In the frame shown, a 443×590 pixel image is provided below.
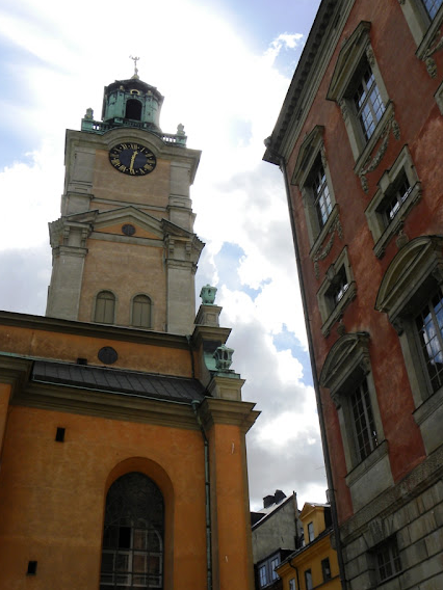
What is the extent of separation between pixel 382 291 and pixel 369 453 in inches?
130

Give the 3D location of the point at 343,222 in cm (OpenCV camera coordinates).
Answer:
(297, -175, 1554)

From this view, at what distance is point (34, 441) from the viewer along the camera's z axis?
18393mm

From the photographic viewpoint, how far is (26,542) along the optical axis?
16.6 meters

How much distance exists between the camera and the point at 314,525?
32.8 meters

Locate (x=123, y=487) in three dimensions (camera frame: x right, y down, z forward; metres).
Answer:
(-3.03, 5.94, 19.57)

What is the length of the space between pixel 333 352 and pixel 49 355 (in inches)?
461

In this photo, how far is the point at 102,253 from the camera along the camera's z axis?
91.9ft

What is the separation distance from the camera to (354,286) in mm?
14432

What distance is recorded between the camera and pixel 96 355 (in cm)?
2308

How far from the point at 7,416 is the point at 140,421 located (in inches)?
157

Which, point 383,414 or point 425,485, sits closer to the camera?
point 425,485

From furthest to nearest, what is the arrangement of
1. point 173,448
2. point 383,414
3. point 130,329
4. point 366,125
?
point 130,329 > point 173,448 > point 366,125 > point 383,414

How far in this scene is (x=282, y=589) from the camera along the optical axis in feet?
111

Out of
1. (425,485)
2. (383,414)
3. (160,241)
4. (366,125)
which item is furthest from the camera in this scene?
(160,241)

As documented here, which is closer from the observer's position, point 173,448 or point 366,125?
point 366,125

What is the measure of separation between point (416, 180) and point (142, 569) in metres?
13.1

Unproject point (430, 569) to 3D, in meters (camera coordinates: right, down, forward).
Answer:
(3.35, 4.42, 10.21)

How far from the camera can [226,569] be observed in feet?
56.4

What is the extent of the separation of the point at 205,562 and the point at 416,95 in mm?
13344

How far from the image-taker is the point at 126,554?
18.3 metres

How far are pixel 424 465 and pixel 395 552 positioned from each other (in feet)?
6.94

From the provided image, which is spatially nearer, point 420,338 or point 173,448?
point 420,338
